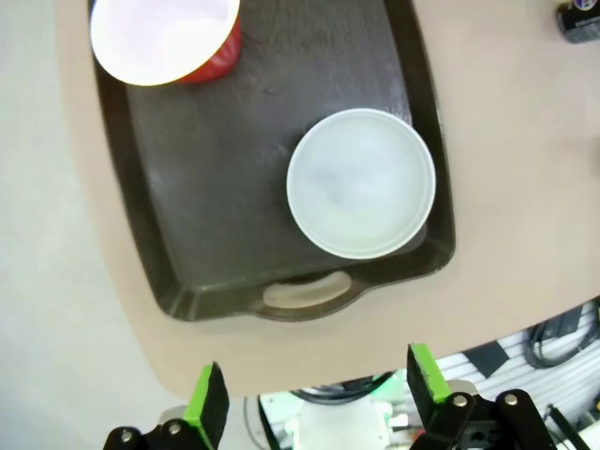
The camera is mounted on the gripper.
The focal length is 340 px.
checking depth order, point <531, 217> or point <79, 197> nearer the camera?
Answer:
point <79, 197>
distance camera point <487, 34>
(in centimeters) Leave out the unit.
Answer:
27.2
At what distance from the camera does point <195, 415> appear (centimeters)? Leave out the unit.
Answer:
9.7
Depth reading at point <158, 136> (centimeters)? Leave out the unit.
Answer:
27.4
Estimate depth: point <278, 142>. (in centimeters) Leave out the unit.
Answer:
28.2
